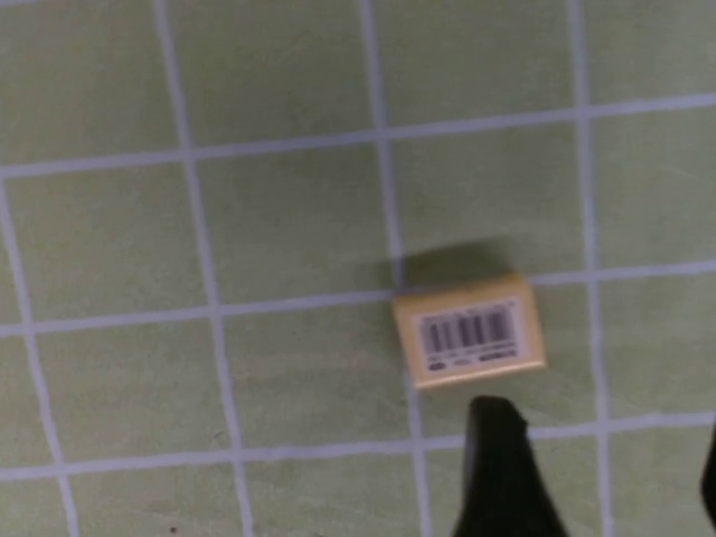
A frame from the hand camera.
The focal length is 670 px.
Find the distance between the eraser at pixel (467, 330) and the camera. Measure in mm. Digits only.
167
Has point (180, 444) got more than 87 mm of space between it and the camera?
Yes
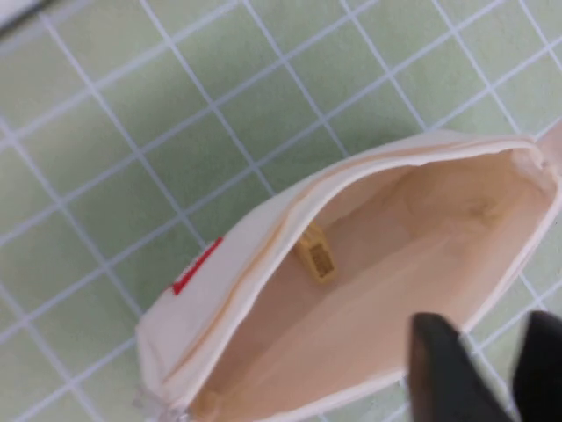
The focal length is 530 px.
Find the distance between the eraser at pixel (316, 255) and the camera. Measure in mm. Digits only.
288
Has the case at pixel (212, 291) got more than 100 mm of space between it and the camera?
Yes
